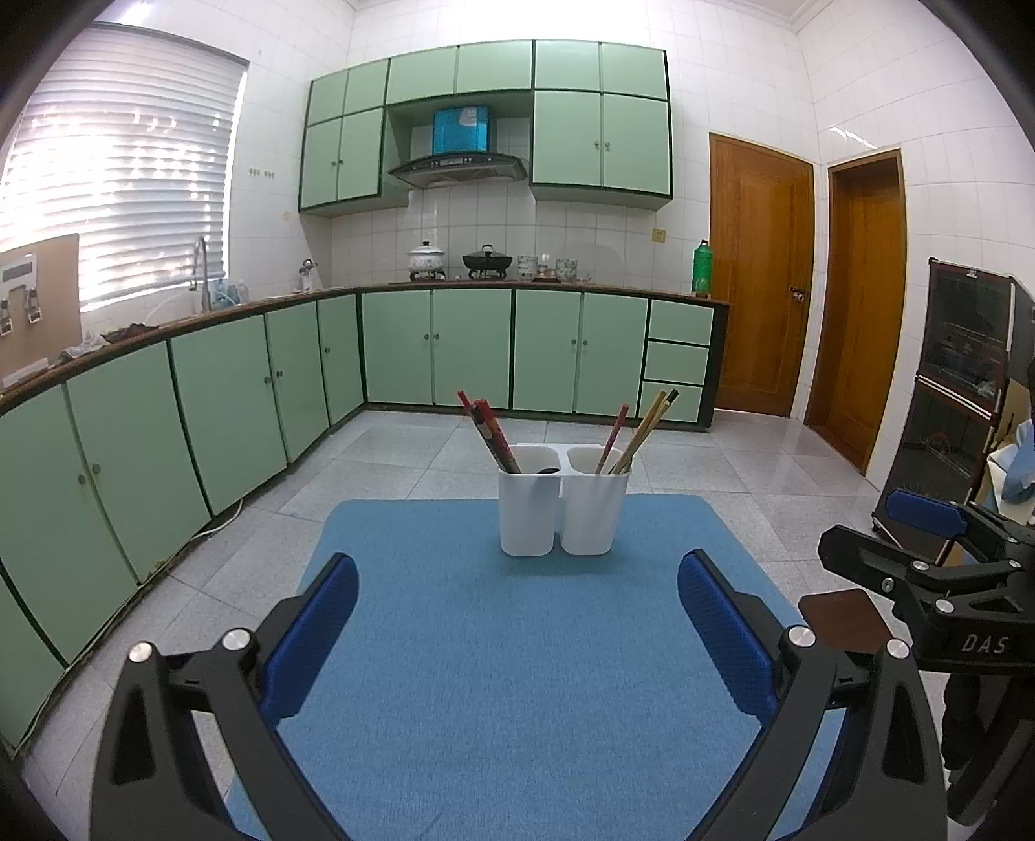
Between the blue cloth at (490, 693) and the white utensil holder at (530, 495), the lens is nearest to the blue cloth.
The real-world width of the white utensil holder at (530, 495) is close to 14.4 cm.
